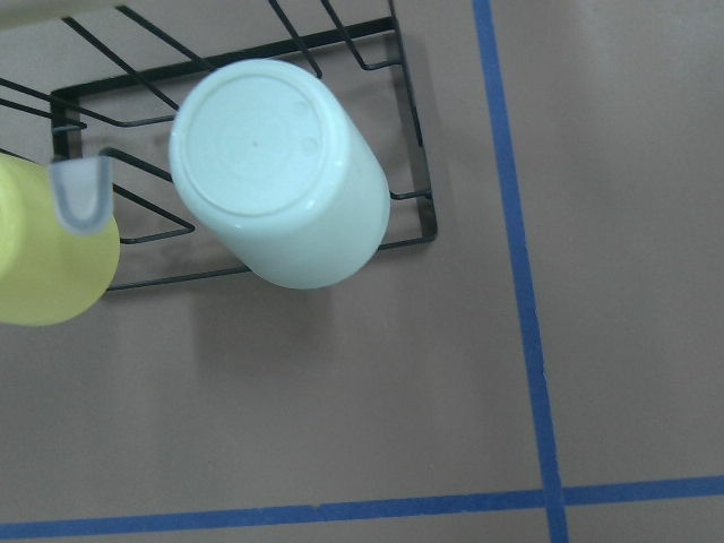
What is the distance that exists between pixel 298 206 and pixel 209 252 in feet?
0.604

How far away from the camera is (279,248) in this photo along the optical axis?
17.0 centimetres

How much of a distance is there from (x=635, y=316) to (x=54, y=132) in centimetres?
36.8

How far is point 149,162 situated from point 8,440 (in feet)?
0.665

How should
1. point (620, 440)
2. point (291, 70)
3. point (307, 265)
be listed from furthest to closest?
point (620, 440)
point (307, 265)
point (291, 70)

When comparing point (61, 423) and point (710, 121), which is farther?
point (61, 423)

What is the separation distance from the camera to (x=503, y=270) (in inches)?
11.81

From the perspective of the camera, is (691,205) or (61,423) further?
(61,423)

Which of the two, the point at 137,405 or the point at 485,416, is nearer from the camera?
the point at 485,416

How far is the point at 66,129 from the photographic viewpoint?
1.104 feet

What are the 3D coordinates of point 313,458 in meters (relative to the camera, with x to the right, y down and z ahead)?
(-0.028, 0.109, 0.309)

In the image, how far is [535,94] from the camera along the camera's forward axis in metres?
0.304

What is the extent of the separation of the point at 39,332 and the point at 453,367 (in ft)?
0.870

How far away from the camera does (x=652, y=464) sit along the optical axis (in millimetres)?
282

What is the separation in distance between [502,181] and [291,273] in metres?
0.162

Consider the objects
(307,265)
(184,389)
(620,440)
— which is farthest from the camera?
(184,389)

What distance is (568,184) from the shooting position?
0.298 m

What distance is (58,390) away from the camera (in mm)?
336

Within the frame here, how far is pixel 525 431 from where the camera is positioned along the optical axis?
29.3 cm

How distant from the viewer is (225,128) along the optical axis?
16.1 centimetres

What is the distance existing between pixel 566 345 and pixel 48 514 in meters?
0.335

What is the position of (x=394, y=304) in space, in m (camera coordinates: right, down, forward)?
(0.019, 0.018, 0.308)

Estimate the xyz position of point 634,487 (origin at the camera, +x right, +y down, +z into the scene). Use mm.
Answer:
(147, 115, 283)
